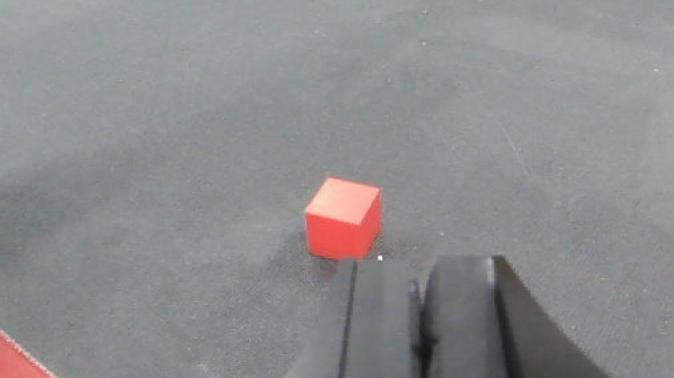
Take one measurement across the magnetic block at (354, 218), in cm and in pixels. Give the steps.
Physical span: about 4.7 cm
Endpoints: (307, 218), (380, 218)
Span in pixels = 380 - 307 = 73 px
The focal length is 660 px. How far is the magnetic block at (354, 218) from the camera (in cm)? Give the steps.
Depth = focal length * physical span / span in pixels = 660 * 4.7 / 73 = 42.5 cm
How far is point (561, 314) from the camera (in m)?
0.38
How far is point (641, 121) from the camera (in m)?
0.54
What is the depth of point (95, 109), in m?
0.54
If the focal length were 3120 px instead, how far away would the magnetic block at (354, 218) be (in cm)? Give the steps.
Depth = focal length * physical span / span in pixels = 3120 * 4.7 / 73 = 200.9 cm
